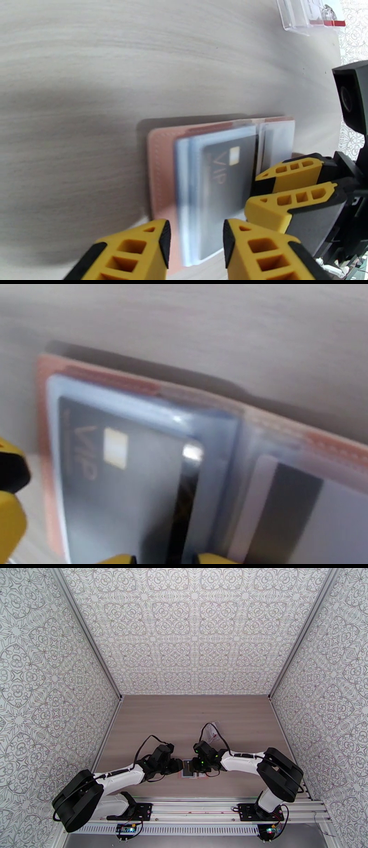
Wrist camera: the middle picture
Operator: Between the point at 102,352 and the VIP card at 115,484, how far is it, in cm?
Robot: 4.4 cm.
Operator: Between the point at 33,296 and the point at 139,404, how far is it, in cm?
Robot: 8.1 cm.
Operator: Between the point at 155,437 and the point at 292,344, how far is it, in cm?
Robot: 4.1 cm.
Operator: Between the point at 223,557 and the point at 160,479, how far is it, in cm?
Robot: 3.6 cm.
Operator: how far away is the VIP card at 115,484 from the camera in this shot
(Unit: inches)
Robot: 3.4 in.
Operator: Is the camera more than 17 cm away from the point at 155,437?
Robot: No.
